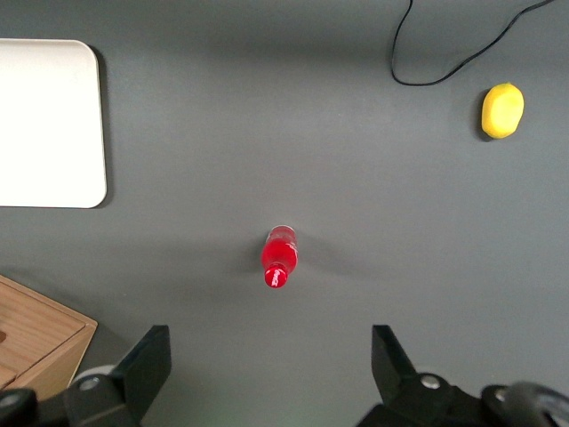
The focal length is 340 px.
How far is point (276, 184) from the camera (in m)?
0.588
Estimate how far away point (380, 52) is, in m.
0.551
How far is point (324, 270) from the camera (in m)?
0.614
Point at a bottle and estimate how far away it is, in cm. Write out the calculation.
Position in the image: (279, 255)
Edges: (261, 256), (297, 256)
Size in pixels = 297 - 261 = 36 px
Real size ~ 5.0 cm
Distance from the camera = focal length * real size / size in pixels = 340 * 5.0 / 36 = 47.2 cm
